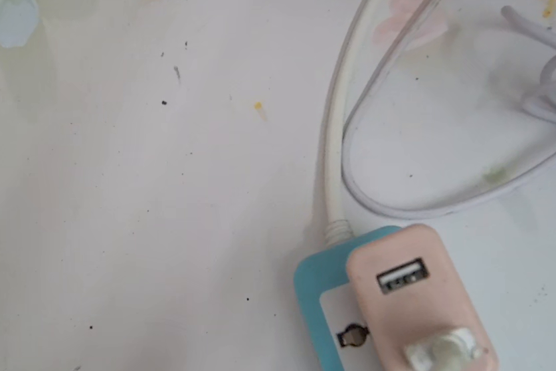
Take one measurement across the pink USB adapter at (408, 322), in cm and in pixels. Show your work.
Physical size: about 2.7 cm
Opposite edges: (372, 339), (469, 295)
Size in pixels = sqrt((469 - 372)^2 + (339 - 295)^2) = 107 px
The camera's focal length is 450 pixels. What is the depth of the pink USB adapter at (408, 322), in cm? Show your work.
Depth = focal length * physical size / size in pixels = 450 * 2.7 / 107 = 11.4 cm
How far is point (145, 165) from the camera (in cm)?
23.6
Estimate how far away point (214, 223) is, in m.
0.218
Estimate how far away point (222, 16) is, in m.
0.254
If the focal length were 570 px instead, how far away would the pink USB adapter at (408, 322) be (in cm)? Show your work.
Depth = focal length * physical size / size in pixels = 570 * 2.7 / 107 = 14.4 cm
